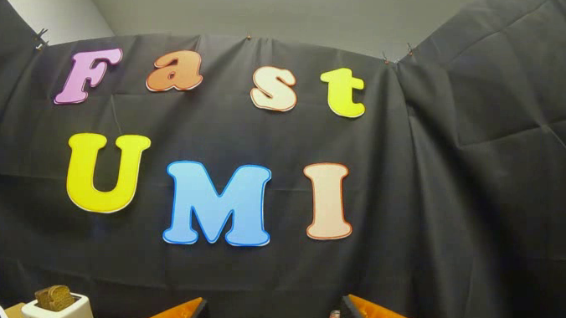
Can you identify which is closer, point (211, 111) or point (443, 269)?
point (443, 269)

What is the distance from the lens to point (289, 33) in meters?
2.757

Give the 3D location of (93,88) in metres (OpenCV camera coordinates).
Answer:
(-0.816, -0.380, 0.917)

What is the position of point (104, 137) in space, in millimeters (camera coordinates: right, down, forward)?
(-676, -112, 855)

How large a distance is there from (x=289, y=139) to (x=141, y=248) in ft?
2.368

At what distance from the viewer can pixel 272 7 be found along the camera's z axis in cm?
235.9

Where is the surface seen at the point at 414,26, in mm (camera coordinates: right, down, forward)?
(1416, -1679, 2319)

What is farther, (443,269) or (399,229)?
(399,229)

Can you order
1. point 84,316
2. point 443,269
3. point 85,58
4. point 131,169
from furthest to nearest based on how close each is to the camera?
point 85,58 > point 131,169 > point 443,269 > point 84,316

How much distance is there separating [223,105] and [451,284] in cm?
110.4

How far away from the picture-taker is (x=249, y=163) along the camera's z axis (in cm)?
97.7

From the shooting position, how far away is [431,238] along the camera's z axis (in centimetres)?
75.2

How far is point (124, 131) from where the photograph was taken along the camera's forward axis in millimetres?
894

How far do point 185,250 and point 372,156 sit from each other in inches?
32.67

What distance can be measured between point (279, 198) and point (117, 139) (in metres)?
0.664

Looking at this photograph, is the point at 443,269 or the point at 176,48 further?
the point at 176,48

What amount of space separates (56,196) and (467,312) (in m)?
1.500

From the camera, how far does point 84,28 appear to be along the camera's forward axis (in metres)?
1.968

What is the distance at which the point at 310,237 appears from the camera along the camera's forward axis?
0.921 m

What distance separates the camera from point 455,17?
0.812m

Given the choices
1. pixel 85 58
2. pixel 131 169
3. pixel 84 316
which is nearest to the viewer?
pixel 84 316

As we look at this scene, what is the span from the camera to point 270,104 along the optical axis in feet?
3.596

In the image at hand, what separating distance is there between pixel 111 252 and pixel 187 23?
290.8 cm
